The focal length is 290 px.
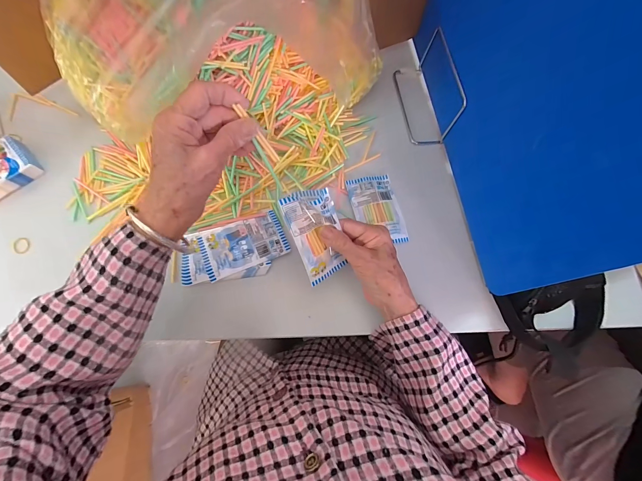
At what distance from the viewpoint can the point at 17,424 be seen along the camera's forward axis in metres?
0.20

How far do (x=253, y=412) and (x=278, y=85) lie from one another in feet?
1.39

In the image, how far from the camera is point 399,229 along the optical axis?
39.5 cm

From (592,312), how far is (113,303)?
516mm

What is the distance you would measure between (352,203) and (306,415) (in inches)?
10.24

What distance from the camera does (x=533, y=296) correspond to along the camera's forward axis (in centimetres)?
32.6

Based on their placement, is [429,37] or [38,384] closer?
[38,384]

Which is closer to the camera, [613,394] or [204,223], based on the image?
[204,223]

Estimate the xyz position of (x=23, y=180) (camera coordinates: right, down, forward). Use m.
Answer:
(-0.410, -0.083, 0.401)

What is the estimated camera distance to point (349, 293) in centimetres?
36.7

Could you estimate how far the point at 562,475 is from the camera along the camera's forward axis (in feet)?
1.69

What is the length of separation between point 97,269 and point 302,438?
216mm

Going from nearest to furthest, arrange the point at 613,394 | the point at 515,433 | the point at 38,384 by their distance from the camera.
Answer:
the point at 38,384, the point at 515,433, the point at 613,394

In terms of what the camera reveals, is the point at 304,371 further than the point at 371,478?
Yes

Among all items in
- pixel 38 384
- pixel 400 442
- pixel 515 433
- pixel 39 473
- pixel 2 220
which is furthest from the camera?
pixel 2 220

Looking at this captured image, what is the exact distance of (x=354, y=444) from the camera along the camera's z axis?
0.758 ft

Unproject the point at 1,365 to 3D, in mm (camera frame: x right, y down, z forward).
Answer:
(-232, 91, 211)

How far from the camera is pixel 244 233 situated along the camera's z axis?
1.248ft

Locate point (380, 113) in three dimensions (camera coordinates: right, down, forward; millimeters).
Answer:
(96, -205, 468)

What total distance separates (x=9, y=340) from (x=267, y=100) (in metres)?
0.38

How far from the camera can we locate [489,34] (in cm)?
35.4

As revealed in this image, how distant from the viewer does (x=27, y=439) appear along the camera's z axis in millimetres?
197

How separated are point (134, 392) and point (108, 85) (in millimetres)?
683
